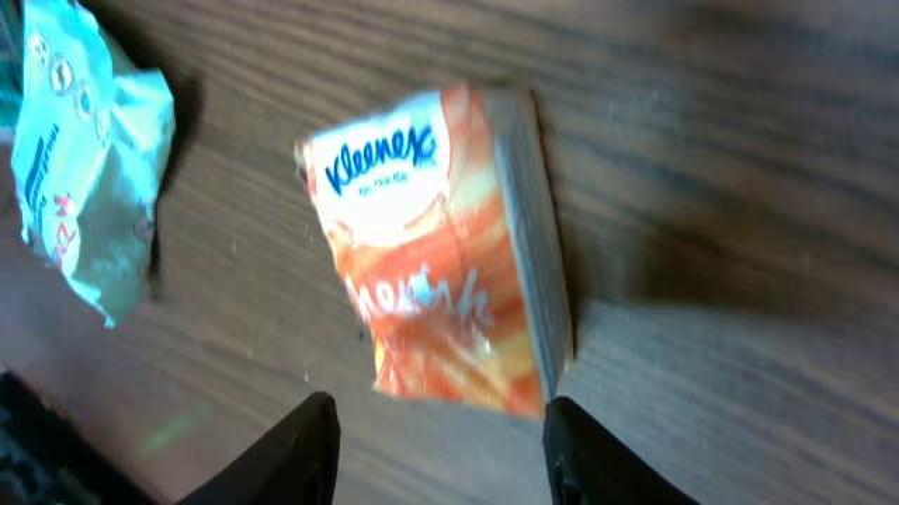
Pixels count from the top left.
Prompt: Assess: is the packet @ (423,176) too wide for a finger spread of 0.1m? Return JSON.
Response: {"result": false}

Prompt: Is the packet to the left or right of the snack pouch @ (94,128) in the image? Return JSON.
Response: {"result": "right"}

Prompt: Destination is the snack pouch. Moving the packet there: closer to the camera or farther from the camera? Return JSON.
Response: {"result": "farther"}

